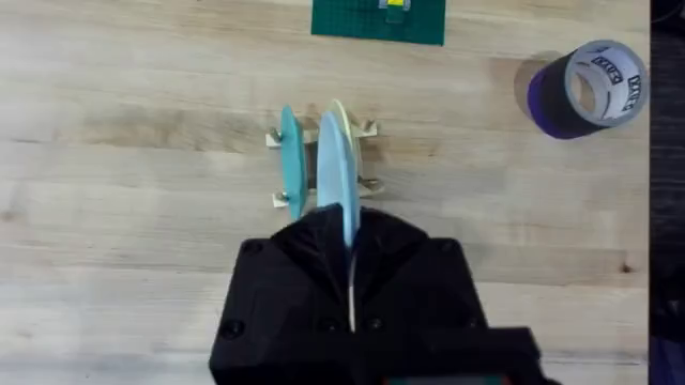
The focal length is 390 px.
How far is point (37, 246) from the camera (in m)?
0.43
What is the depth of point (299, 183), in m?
0.35
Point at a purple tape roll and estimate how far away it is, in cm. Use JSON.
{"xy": [588, 87], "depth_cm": 48.3}
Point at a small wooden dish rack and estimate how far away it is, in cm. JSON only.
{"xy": [367, 129], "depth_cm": 45.2}
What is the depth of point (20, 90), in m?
0.44
